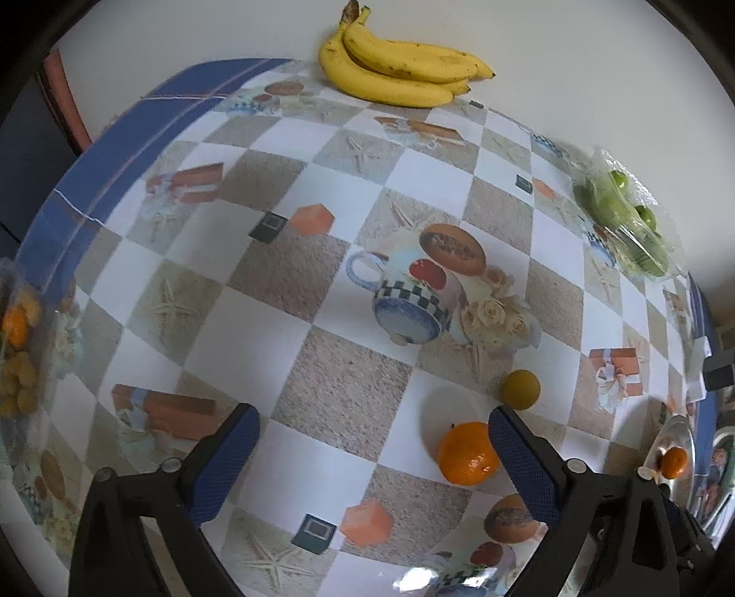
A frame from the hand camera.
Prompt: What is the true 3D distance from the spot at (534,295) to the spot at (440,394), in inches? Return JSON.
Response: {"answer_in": 4.4}

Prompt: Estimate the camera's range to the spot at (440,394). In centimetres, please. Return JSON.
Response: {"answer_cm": 16.6}

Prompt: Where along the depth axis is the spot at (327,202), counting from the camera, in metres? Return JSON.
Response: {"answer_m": 0.196}

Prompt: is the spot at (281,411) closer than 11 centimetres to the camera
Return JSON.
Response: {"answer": false}

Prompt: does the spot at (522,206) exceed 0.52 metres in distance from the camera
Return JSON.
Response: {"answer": false}

